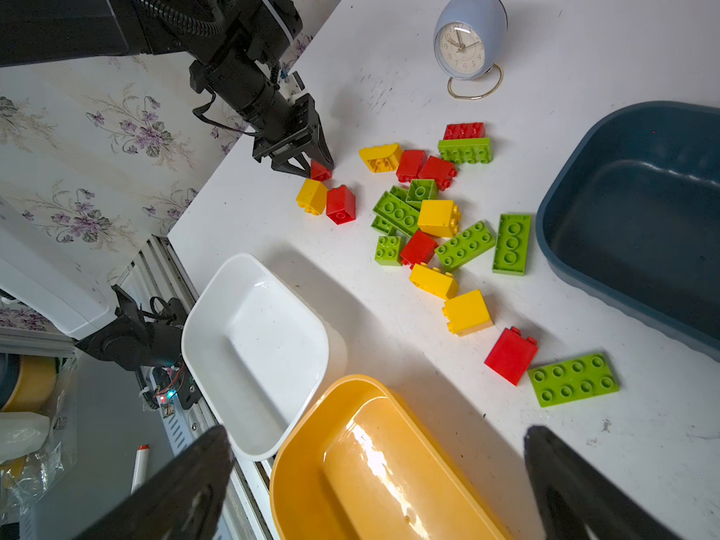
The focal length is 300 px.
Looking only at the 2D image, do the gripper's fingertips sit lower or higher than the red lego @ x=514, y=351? Lower
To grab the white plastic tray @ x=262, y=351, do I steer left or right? Left
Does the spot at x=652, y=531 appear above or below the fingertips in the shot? Below
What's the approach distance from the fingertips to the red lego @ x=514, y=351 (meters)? Roughly 0.151 meters
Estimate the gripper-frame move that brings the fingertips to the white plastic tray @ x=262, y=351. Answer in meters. Left 0.160 meters, down 0.214 meters, forward 0.283 meters
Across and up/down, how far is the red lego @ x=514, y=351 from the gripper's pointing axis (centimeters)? Right 12.9 centimeters, down 10.0 centimeters
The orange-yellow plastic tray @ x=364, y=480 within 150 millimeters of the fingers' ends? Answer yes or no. No
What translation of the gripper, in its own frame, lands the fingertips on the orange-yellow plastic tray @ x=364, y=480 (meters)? Left 0.009 meters, down 0.250 meters, forward 0.132 meters
